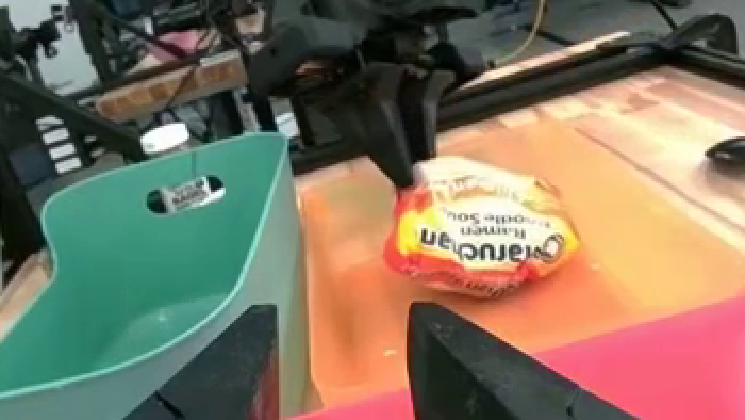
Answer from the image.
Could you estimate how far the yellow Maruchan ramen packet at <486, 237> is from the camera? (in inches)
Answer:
16.4 in.
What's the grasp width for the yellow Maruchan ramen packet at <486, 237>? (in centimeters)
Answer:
That'd be about 10.8 cm.
